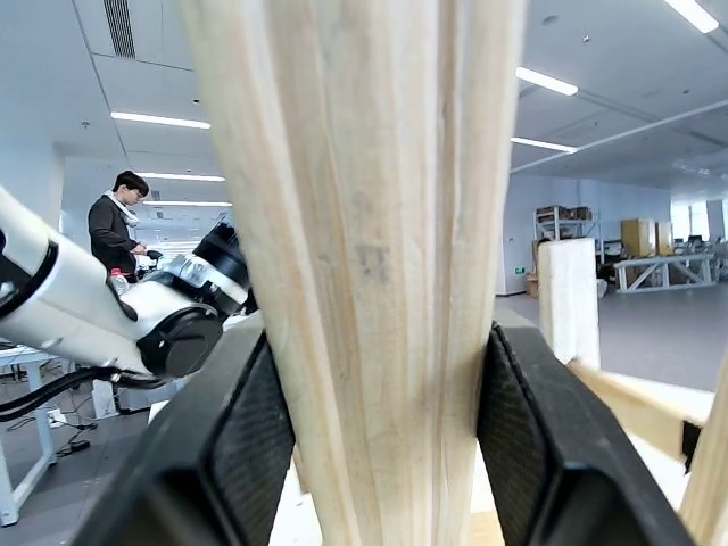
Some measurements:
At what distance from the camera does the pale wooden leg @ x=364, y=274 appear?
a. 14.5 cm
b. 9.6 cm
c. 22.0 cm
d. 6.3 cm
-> d
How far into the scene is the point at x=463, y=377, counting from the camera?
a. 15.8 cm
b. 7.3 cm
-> b
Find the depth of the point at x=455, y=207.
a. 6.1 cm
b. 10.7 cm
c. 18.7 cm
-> a
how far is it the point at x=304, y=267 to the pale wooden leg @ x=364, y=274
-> 1.1 cm
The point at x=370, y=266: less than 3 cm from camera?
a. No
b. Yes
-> a
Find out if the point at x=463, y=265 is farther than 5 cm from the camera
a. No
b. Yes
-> b
